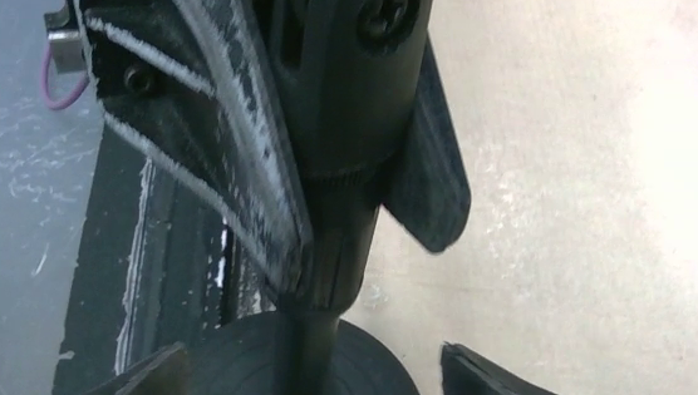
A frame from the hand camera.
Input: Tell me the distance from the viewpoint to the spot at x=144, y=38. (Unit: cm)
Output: 10.8 cm
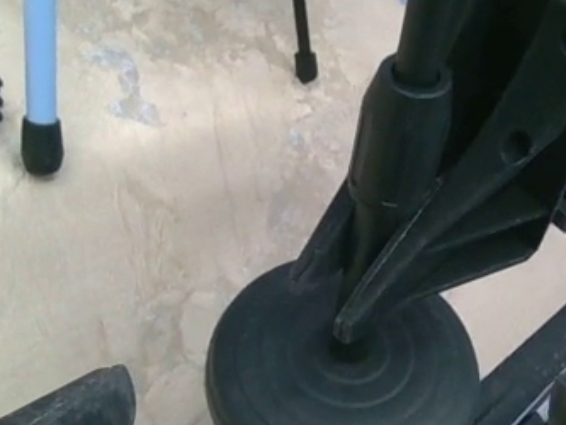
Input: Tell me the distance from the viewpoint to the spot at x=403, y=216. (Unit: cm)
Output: 21.2 cm
